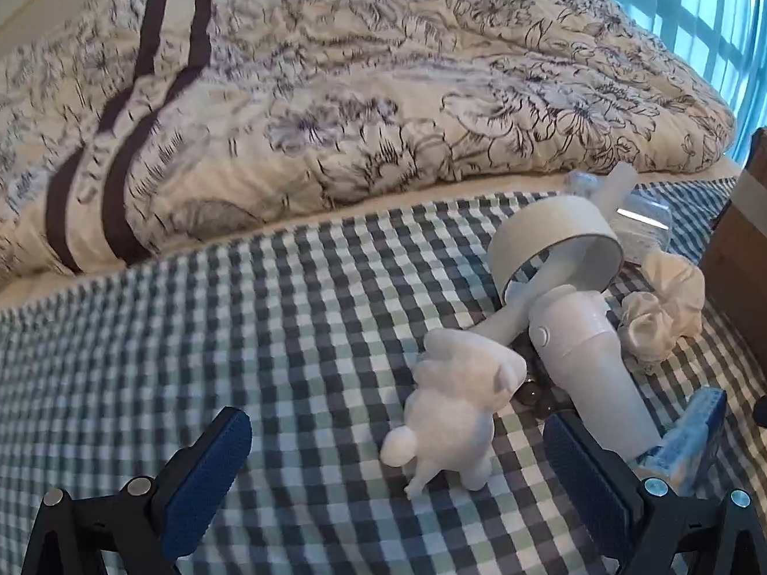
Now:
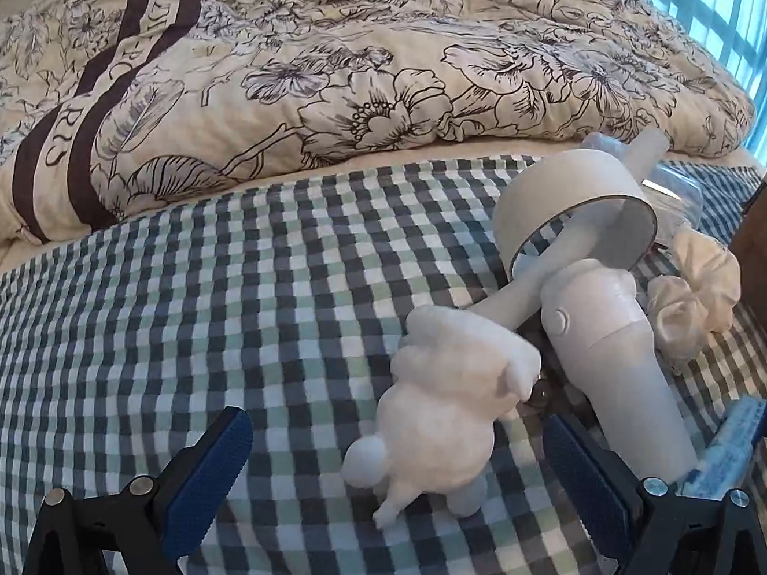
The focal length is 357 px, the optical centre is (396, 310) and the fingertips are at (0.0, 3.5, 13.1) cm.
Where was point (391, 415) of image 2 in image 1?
[417, 412]
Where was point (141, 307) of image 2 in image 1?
[189, 334]
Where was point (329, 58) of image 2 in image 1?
[341, 109]
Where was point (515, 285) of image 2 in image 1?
[507, 308]
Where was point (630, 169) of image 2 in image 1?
[601, 209]
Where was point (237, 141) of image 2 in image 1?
[265, 188]
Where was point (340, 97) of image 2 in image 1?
[355, 148]
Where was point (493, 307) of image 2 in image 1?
[490, 327]
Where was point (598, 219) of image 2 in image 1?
[574, 252]
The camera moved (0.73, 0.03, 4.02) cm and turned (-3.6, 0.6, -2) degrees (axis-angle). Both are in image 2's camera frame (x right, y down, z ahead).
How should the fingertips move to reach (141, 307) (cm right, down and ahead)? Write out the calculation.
Match in image 1: (189, 334)
Lens distortion: too large to triangulate
Depth by eye: about 16.7 cm
Right of the camera: about -14.6 cm
Down from the camera: about -0.2 cm
From the fingertips = (right, down, depth) - fingertips = (-14.6, -0.2, 16.7) - (0.0, 3.5, 13.1) = (-14.6, -3.7, 3.6) cm
Would the fingertips close on that exact spot? no
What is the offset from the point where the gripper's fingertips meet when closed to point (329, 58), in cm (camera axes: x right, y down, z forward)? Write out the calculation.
Match in image 1: (341, 109)
Lens distortion: too large to triangulate
Depth by eye: about 22.4 cm
Right of the camera: about -5.2 cm
Down from the camera: about -19.6 cm
From the fingertips = (right, down, depth) - fingertips = (-5.2, -19.6, 22.4) - (0.0, 3.5, 13.1) = (-5.2, -23.1, 9.3) cm
Would the fingertips close on that exact spot? no
